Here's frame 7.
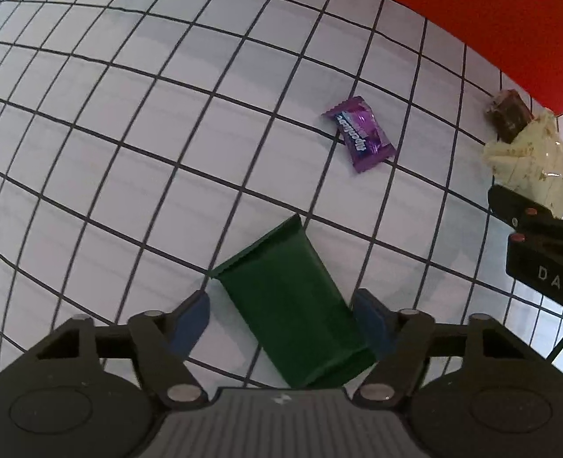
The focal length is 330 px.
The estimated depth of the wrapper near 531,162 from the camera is 154 millimetres.
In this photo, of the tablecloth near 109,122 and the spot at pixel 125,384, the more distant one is the tablecloth near 109,122.
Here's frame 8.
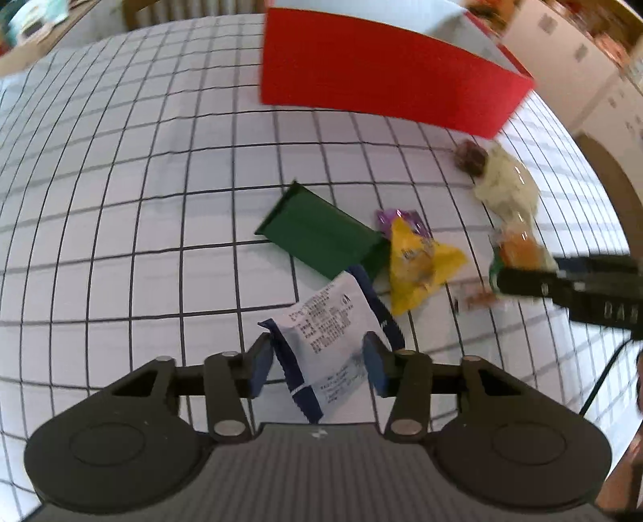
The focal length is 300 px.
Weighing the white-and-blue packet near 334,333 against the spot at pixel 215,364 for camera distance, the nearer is the spot at pixel 215,364.
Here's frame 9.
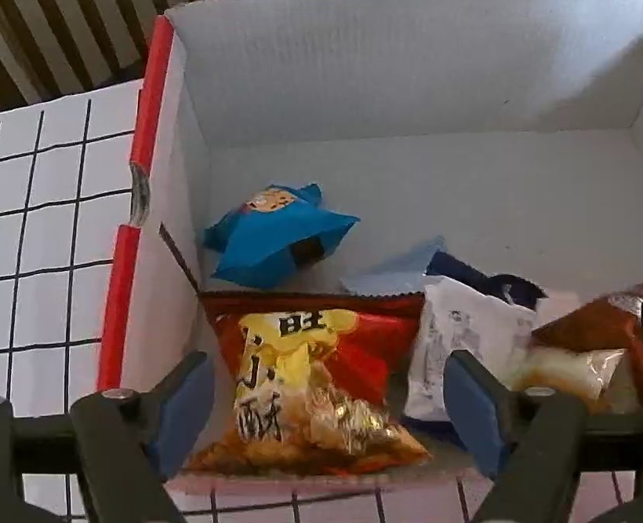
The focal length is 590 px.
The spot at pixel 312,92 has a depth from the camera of 311 millimetres.
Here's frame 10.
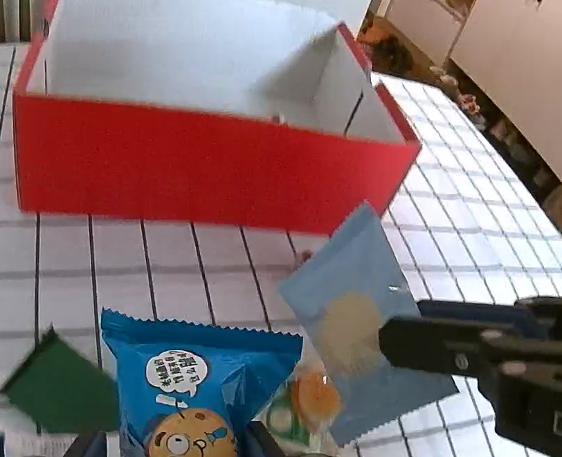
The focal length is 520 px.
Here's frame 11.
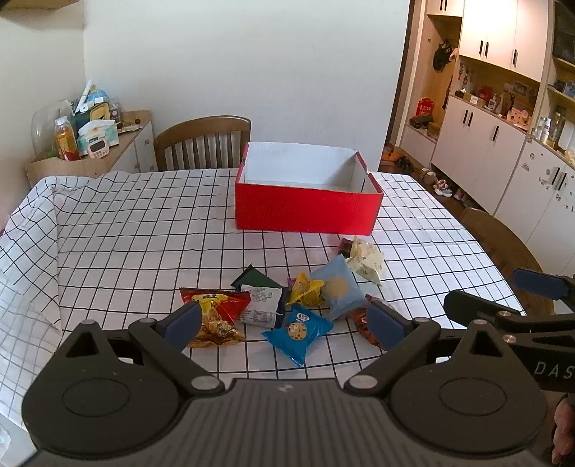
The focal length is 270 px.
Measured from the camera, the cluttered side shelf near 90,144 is 667 millimetres away.
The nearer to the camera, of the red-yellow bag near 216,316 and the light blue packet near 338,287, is the red-yellow bag.
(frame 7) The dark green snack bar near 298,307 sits 149 millimetres from the camera.
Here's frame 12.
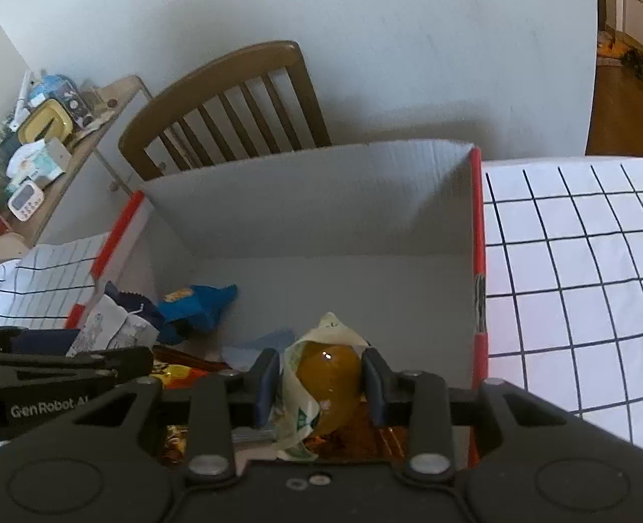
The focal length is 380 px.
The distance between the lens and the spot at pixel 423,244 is 287 millimetres.
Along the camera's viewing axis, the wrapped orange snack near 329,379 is 118 millimetres out.
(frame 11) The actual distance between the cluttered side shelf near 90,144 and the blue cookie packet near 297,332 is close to 849 millimetres.
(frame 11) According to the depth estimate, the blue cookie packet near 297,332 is 328 millimetres from the camera.
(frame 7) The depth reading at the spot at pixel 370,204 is 179 millimetres.
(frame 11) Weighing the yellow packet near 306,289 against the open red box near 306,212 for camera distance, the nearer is the yellow packet.
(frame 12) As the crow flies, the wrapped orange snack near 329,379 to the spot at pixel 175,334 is 195 millimetres.
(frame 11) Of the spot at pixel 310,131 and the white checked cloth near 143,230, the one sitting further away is the spot at pixel 310,131.
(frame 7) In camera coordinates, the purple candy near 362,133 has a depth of 173 millimetres.
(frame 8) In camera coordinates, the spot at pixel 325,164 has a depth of 242 millimetres.
